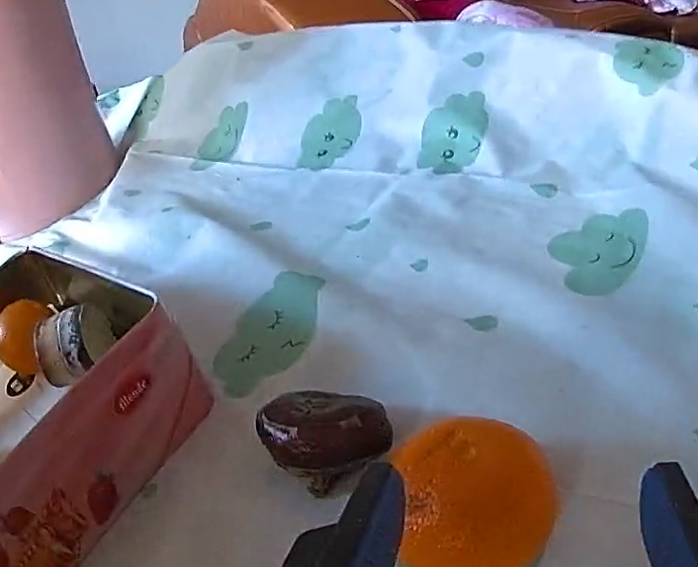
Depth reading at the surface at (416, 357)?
around 22.5 centimeters
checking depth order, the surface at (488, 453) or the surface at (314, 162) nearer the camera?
the surface at (488, 453)
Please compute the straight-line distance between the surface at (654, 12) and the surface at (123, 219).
around 235.6 centimeters
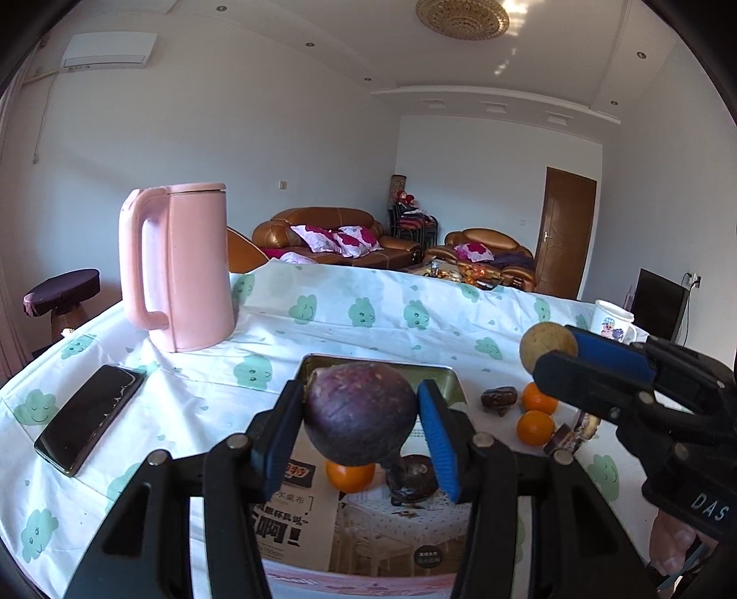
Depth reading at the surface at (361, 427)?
around 9.7 centimeters
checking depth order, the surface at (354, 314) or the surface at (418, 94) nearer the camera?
the surface at (354, 314)
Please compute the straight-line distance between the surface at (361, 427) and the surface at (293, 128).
around 332.1 centimeters
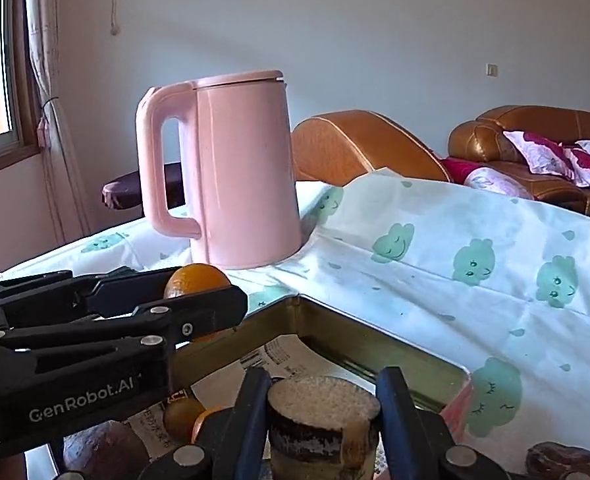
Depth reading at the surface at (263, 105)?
around 41.3 centimeters
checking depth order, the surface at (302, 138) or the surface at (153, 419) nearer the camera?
the surface at (153, 419)
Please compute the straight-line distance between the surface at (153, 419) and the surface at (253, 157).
around 28.3 centimeters
